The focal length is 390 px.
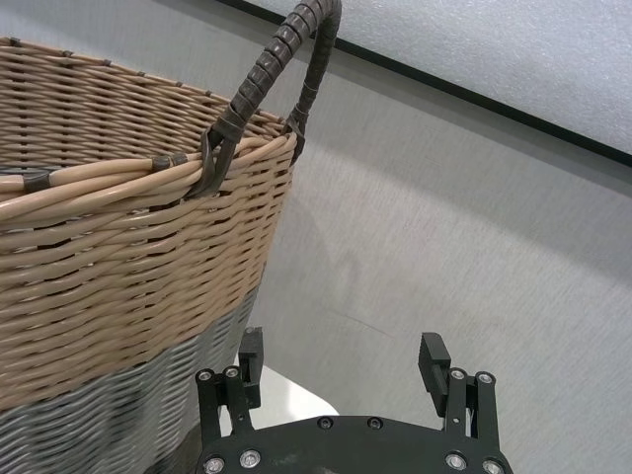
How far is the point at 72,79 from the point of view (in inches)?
15.87

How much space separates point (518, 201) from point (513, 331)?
192 millimetres

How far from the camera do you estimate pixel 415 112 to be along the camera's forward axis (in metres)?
0.48

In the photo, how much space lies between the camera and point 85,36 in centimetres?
56.0

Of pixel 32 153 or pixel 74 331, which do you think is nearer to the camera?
pixel 74 331

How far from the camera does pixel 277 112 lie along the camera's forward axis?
0.53 metres

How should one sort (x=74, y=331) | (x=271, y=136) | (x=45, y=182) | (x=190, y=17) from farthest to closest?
(x=190, y=17) → (x=271, y=136) → (x=74, y=331) → (x=45, y=182)

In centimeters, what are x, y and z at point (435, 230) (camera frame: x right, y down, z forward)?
(16.3, -1.2, 52.9)

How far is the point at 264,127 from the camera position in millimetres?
399

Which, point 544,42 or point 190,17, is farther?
point 190,17

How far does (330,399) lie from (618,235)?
0.51 metres

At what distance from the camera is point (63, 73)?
39.6 centimetres

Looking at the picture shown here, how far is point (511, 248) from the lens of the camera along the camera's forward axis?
51.0 centimetres

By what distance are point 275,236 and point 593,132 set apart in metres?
0.42

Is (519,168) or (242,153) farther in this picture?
(519,168)

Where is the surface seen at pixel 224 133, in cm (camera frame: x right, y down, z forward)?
(-3.8, -4.4, 16.3)

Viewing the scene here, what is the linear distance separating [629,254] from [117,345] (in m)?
0.56

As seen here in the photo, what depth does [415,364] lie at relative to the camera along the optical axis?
620mm

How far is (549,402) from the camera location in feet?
1.90

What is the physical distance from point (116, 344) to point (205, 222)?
71 millimetres

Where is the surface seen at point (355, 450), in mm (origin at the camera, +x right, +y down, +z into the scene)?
(10, 57, 104)

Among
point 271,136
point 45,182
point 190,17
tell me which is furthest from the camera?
point 190,17

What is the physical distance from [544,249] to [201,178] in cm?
47.8
